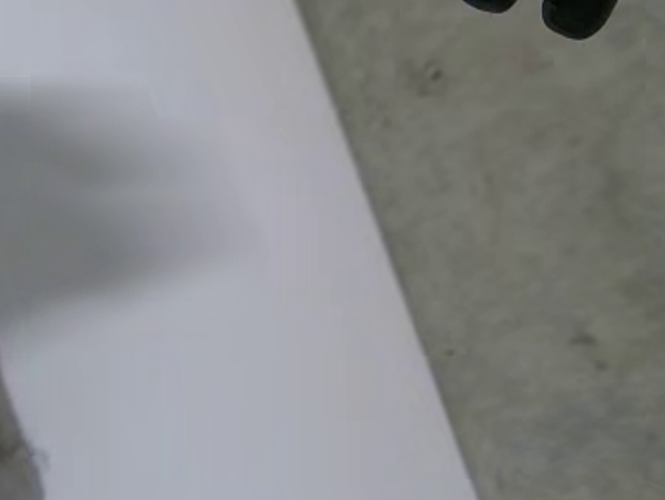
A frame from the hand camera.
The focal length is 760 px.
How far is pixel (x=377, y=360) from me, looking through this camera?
Looks like 19.4 inches.
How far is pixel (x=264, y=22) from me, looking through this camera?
Looks like 19.2 inches.
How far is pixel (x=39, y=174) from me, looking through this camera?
Looks like 11.9 inches.
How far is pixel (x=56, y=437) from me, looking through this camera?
Looks like 11.1 inches.
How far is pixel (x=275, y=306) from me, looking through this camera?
Looks like 16.5 inches.
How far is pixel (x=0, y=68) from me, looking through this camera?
Looks like 11.6 inches.
